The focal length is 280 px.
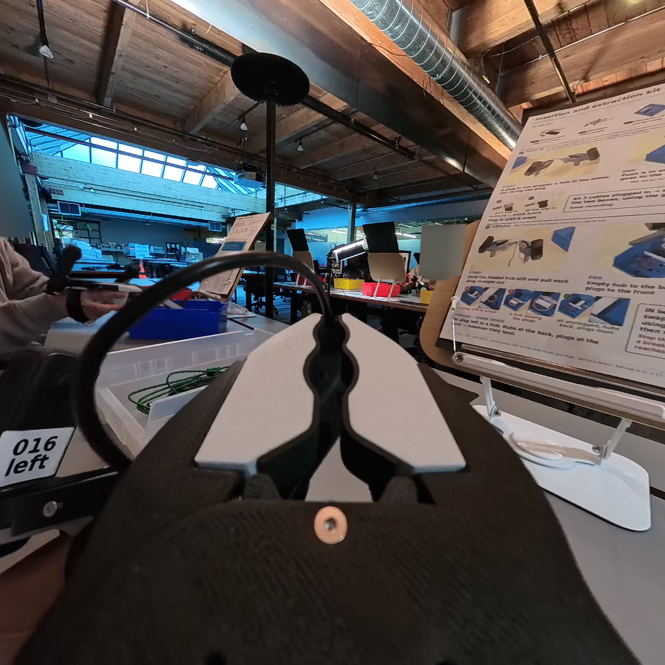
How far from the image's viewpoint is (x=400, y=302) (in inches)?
81.03

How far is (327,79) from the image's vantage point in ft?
7.594

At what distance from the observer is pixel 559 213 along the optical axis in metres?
0.366

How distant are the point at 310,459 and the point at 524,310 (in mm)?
374

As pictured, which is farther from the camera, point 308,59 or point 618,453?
point 308,59

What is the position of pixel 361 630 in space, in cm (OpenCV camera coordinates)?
(0.4, 4.2, 3.9)

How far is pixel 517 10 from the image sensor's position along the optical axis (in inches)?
95.85

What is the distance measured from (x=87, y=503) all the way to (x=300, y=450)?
129 millimetres

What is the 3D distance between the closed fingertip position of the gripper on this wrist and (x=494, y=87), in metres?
5.184

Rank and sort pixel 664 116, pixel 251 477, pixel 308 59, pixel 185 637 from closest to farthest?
pixel 185 637 → pixel 251 477 → pixel 664 116 → pixel 308 59

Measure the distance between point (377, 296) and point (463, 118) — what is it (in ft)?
10.201

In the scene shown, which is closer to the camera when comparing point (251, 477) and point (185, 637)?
point (185, 637)

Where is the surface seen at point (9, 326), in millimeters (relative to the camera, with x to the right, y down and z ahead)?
(-735, -13, 634)

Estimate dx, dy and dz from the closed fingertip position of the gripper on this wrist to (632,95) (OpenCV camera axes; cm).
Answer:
(43.0, -33.3, 25.4)

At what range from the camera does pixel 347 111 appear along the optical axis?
4.397 metres

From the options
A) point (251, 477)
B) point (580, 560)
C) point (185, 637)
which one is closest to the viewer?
point (185, 637)

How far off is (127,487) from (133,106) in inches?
276.42

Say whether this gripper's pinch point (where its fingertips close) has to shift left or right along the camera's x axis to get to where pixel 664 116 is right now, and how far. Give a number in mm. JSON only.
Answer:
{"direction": "right", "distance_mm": 426}

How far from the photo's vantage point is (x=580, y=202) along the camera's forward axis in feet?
1.171

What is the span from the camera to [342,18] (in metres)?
2.204

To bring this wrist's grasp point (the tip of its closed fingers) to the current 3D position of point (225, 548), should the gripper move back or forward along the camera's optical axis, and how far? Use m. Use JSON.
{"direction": "back", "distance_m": 0.098}

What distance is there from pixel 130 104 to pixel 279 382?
6.944m

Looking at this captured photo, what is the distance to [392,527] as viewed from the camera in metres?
0.050

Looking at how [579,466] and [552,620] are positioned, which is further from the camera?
[579,466]

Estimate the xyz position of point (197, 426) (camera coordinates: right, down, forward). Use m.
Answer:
(-0.035, 0.025, 0.073)

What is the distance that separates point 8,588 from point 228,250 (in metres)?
1.311

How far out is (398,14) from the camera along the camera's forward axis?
1943 millimetres
